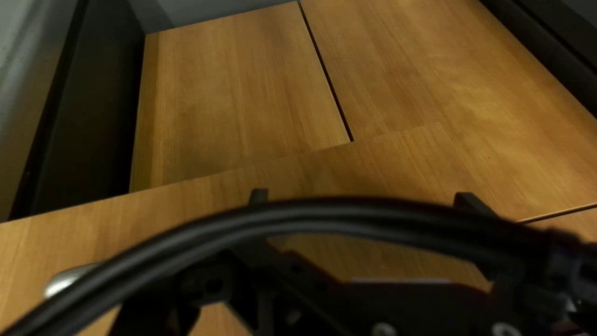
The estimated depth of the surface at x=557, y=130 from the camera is 18.7 inches.
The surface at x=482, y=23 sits 25.0 inches from the camera.
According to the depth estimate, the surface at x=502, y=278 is 3.5 inches from the camera.
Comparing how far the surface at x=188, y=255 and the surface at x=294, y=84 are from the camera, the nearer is the surface at x=188, y=255.
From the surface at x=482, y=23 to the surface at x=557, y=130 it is 10.7 inches.
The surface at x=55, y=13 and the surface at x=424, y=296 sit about 23.4 inches from each other.
